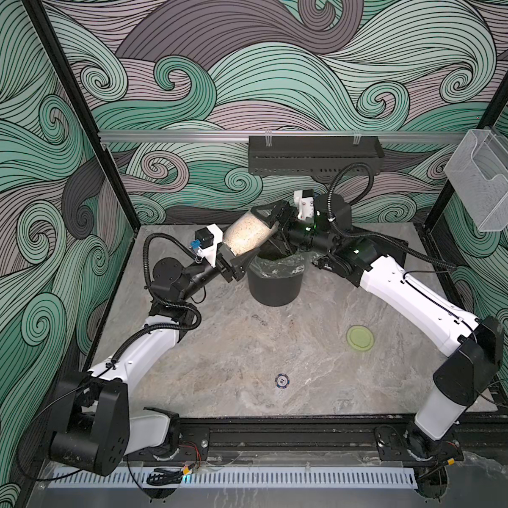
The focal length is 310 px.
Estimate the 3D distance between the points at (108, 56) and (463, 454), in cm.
133.4
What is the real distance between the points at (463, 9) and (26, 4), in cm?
101.9
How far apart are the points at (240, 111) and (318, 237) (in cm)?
55.1
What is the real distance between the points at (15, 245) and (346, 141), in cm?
91.4
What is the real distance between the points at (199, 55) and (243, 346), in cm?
81.6
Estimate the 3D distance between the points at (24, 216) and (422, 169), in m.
1.190
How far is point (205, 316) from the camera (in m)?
0.986
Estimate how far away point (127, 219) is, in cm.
121.1
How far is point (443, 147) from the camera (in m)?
1.023
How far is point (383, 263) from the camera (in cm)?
54.3
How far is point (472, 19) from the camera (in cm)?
74.8
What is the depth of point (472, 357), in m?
0.423
